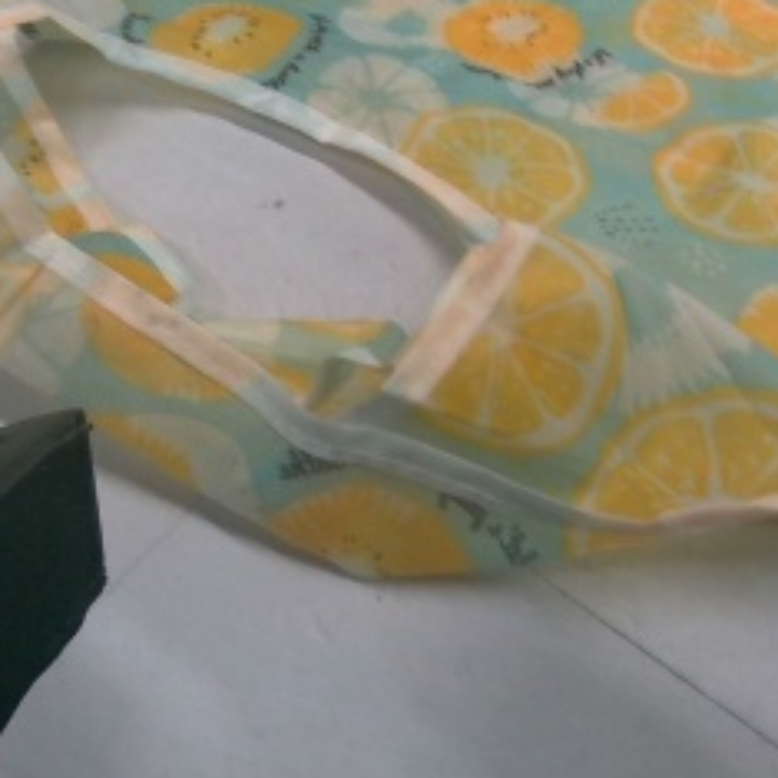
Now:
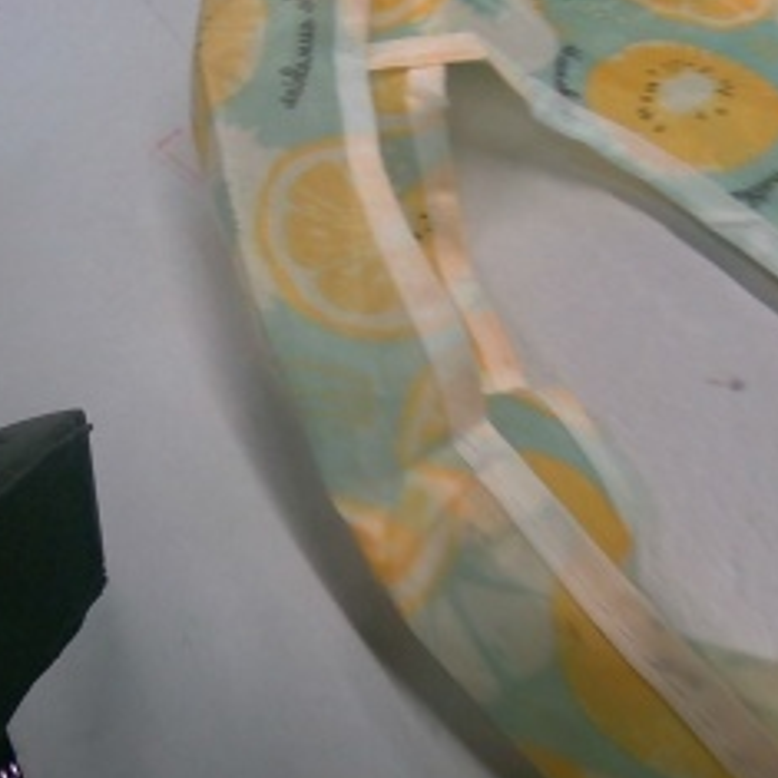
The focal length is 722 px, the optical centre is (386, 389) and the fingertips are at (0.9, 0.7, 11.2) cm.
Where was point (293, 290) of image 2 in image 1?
out of view
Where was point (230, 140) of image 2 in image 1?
out of view
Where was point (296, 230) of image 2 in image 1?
out of view
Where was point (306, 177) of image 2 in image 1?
out of view
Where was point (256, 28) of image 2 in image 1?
out of view
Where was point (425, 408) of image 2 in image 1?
out of view
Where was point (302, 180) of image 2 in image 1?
out of view
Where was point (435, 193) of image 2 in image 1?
[37, 123]
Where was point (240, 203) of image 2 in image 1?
out of view
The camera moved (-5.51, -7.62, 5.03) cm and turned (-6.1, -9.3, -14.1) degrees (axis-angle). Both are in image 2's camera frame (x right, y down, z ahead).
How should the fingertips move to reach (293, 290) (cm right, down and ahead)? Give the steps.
Match in image 1: out of view, so can't triangulate
Estimated depth ≈ 12.5 cm
Right of the camera = (x - centre x) · depth / focal length = (293 - 386) · 12.5 / 722 = -1.6 cm
Down from the camera = (y - centre y) · depth / focal length = (290 - 389) · 12.5 / 722 = -1.7 cm
From the fingertips = (right, down, depth) - fingertips = (-1.6, -1.7, 12.5) - (0.9, 0.7, 11.2) = (-2.5, -2.4, 1.3) cm
Is that point where the fingertips would close? no
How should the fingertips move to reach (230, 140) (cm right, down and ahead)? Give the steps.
Match in image 1: out of view, so can't triangulate
Estimated depth ≈ 13.6 cm
Right of the camera = (x - centre x) · depth / focal length = (230 - 386) · 13.6 / 722 = -2.9 cm
Down from the camera = (y - centre y) · depth / focal length = (140 - 389) · 13.6 / 722 = -4.7 cm
From the fingertips = (right, down, depth) - fingertips = (-2.9, -4.7, 13.6) - (0.9, 0.7, 11.2) = (-3.8, -5.4, 2.4) cm
Is that point where the fingertips would close? no
